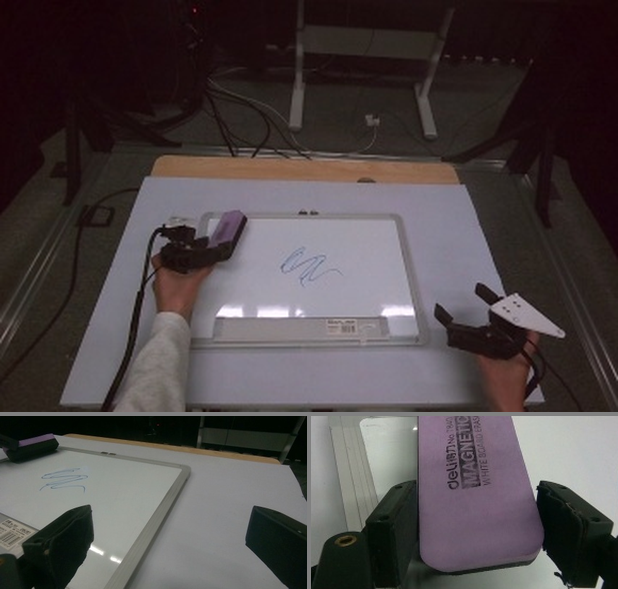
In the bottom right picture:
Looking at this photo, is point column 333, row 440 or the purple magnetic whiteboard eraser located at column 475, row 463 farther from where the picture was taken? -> Point column 333, row 440.
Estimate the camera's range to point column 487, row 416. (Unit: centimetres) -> About 11.0 cm.
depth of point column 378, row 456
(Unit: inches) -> About 5.4 in.
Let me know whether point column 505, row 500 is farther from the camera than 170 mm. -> No.
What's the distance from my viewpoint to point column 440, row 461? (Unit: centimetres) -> About 9.9 cm.
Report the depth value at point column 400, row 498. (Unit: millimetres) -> About 82 mm.
